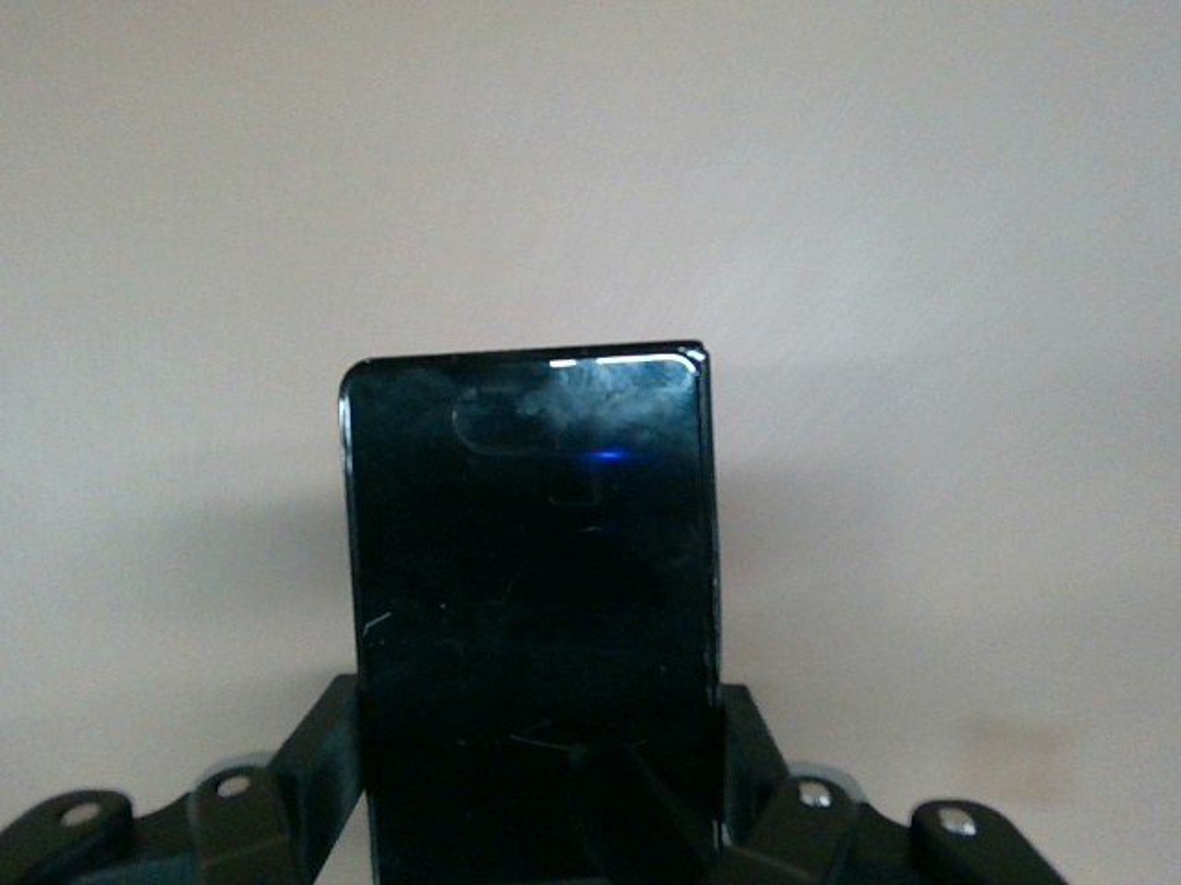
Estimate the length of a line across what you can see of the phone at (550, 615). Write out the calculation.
Real size ~ 6.8 cm
Endpoints: (357, 627), (717, 606)
Size in pixels = sqrt((717 - 357)**2 + (627 - 606)**2) = 361 px
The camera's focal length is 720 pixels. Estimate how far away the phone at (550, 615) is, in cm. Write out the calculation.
Depth = focal length * real size / size in pixels = 720 * 6.8 / 361 = 13.6 cm
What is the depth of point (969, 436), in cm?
19.7
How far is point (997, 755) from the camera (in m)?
0.199
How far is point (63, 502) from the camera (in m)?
0.211
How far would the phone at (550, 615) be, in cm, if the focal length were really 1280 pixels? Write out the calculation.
Depth = focal length * real size / size in pixels = 1280 * 6.8 / 361 = 24.1 cm
